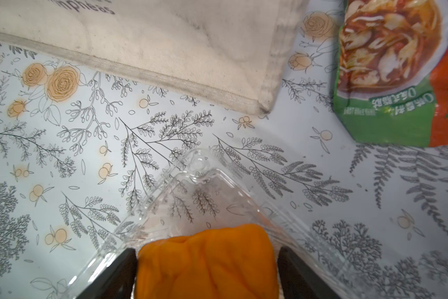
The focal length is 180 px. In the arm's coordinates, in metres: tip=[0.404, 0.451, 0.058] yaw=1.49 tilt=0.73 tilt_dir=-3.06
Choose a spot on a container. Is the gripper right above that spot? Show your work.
Container: pixel (200, 198)
Where the gripper would land: (205, 257)
Error right in the picture ≈ -0.011 m
Error up in the picture ≈ 0.031 m
Picture right, in the arm's axes = (cos(yaw), sin(yaw)) = (cos(1.49), sin(1.49)) = (0.081, 0.997)
Picture up, in the arm's axes = (-sin(yaw), cos(yaw)) = (-0.997, 0.081)
Move = error right * picture right + error up * picture up = -0.011 * (0.081, 0.997) + 0.031 * (-0.997, 0.081) = (-0.032, -0.008) m
New position = tip + move = (0.404, 0.451) + (-0.032, -0.008) = (0.372, 0.443) m
Length of the move = sqrt((-0.032)^2 + (-0.008)^2) = 0.033 m
Lined up (within 0.02 m)? 0.033 >= 0.02, so no
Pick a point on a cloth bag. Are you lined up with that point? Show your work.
Cloth bag: pixel (208, 49)
Where the gripper would land: (205, 257)
Error right in the picture ≈ 0.000 m
Error up in the picture ≈ 0.134 m
Picture right, in the arm's axes = (cos(yaw), sin(yaw)) = (cos(1.49), sin(1.49)) = (0.081, 0.997)
Picture up, in the arm's axes = (-sin(yaw), cos(yaw)) = (-0.997, 0.081)
Move = error right * picture right + error up * picture up = 0.000 * (0.081, 0.997) + 0.134 * (-0.997, 0.081) = (-0.134, 0.011) m
New position = tip + move = (0.404, 0.451) + (-0.134, 0.011) = (0.270, 0.462) m
Length of the move = sqrt((-0.134)^2 + 0.011^2) = 0.134 m
Lined up (within 0.02 m)? 0.134 >= 0.02, so no
